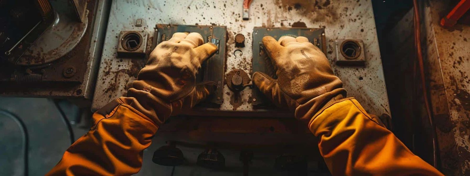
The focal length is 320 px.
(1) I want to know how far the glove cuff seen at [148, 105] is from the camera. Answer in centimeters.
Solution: about 67.3 centimeters
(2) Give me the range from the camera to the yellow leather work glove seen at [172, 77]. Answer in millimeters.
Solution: about 703 millimeters
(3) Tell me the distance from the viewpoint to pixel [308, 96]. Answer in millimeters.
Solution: about 677 millimeters
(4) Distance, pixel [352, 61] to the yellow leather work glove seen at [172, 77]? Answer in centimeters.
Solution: about 49.9 centimeters
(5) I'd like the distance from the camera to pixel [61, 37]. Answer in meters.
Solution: about 0.913 meters
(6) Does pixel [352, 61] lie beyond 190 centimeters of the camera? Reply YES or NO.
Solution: NO
